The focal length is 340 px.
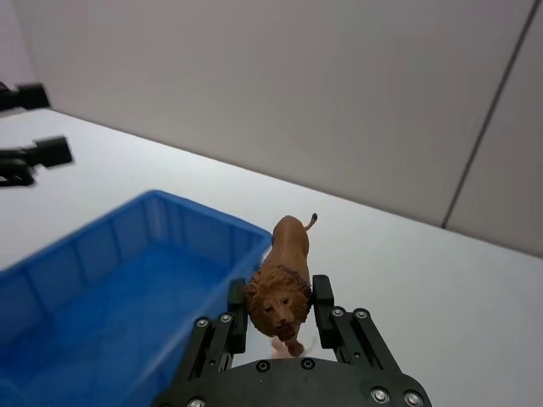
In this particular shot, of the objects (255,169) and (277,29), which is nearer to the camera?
(277,29)

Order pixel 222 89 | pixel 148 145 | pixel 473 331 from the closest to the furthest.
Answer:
pixel 473 331 < pixel 222 89 < pixel 148 145

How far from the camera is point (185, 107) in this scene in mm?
650

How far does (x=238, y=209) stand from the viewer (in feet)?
1.72

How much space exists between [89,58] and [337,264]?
2.208 feet

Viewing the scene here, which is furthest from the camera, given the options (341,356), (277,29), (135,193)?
(135,193)

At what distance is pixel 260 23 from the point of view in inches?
19.95

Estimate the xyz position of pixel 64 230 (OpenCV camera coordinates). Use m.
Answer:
(-0.288, 0.037, 0.465)

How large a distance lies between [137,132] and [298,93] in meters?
0.40

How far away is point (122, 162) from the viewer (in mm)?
635

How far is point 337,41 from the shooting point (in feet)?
1.53

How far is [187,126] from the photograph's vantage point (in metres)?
0.67

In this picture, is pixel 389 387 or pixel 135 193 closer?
pixel 389 387

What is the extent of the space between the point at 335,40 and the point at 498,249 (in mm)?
374

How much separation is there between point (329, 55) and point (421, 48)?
12.3cm

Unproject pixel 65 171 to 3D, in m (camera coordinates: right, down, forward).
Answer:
(-0.369, -0.058, 0.598)

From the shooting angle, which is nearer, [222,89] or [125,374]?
[125,374]

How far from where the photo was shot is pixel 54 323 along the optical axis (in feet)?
1.06

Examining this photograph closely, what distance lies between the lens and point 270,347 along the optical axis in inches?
12.65

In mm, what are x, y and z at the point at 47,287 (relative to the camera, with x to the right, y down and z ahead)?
(-216, 81, 320)

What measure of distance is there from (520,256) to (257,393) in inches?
19.77

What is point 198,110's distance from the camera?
0.64 m

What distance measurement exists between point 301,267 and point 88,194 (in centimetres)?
49.4
